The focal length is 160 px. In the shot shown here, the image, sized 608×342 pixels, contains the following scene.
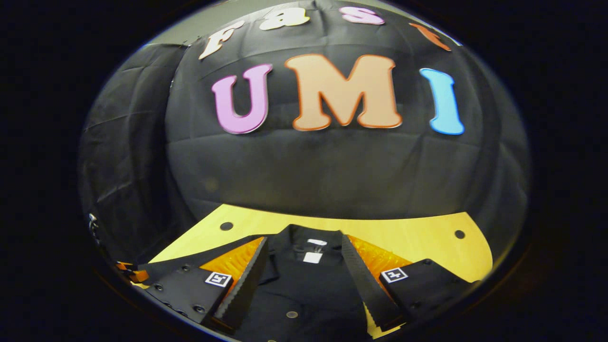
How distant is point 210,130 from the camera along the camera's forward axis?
55.9 centimetres

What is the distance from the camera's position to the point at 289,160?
0.51 metres

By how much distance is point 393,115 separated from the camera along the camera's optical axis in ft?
1.21

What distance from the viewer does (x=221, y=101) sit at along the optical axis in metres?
0.48

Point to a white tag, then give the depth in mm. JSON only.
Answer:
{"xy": [312, 257], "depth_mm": 323}

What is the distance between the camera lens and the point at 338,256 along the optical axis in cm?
31.1

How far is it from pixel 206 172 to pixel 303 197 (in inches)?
18.46

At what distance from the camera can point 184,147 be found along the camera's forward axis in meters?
0.59

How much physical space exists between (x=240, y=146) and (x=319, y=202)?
0.37 m

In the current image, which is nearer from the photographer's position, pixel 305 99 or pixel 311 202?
pixel 305 99

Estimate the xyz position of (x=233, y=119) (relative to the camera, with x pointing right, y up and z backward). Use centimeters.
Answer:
(-25.1, 28.5, -50.2)

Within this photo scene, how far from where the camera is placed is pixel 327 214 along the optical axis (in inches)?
21.76

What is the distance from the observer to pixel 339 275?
10.27 inches

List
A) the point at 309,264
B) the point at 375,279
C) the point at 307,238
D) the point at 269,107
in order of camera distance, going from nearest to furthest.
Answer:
the point at 375,279, the point at 309,264, the point at 307,238, the point at 269,107

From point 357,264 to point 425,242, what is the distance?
0.40 meters

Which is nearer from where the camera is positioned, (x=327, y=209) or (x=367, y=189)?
(x=367, y=189)

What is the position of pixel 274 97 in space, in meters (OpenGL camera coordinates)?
(-0.084, 0.329, -0.433)

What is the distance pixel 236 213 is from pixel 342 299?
1.613 ft
